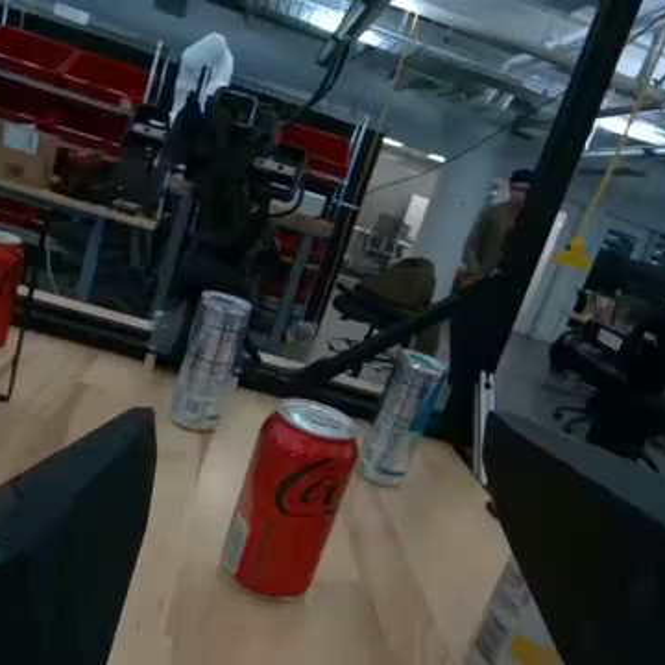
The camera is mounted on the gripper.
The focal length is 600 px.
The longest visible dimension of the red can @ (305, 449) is 0.127 m.
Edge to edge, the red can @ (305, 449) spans 0.061 m.
